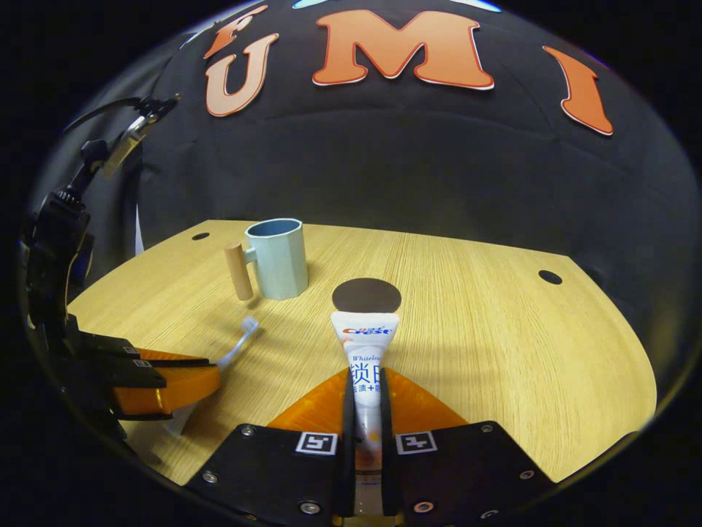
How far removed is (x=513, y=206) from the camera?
0.365 meters

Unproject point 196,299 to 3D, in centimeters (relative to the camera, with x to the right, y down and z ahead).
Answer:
(-22.7, 5.7, 28.5)

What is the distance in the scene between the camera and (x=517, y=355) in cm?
17.9

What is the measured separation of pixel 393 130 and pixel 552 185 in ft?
1.089

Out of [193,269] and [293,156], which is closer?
[193,269]

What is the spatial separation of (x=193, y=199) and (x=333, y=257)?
1.672 feet

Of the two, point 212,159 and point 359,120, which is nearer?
point 359,120

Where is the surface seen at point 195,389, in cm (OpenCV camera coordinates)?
(-12.0, 10.5, 12.2)

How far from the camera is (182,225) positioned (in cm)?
58.7

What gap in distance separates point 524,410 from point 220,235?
66.0cm

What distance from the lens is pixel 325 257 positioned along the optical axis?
1.290 feet

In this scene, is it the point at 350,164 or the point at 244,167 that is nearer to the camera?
the point at 350,164

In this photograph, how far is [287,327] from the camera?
0.792ft

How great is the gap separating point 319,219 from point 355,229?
93 mm

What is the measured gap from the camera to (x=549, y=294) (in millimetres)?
264

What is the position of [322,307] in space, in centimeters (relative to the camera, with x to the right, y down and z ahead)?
(-3.4, 5.9, 27.4)

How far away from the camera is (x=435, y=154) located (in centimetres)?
36.7

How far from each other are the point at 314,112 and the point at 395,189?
0.254 metres

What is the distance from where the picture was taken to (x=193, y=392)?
0.387ft

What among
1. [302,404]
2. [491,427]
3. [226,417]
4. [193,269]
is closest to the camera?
[491,427]

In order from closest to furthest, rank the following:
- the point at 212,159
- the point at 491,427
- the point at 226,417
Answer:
the point at 491,427 → the point at 226,417 → the point at 212,159

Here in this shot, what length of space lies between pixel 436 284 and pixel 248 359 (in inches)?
10.17

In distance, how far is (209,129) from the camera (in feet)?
1.544
